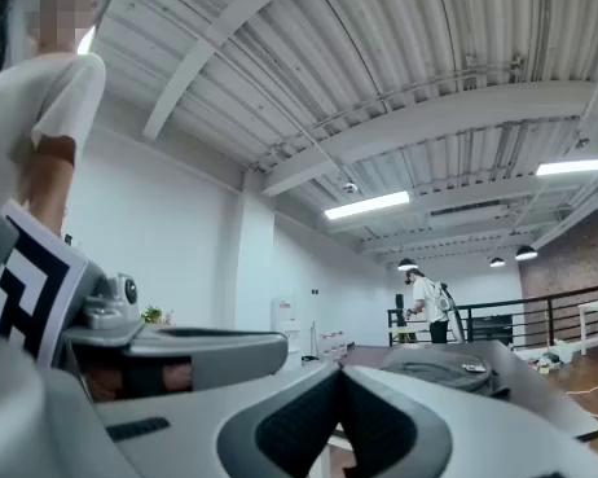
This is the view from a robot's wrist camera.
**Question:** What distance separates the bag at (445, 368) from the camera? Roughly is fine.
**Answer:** Approximately 0.5 meters

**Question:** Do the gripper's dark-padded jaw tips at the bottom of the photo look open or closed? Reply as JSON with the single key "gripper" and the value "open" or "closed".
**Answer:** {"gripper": "closed"}

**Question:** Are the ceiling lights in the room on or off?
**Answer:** They are on.

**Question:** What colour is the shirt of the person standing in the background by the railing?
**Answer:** White

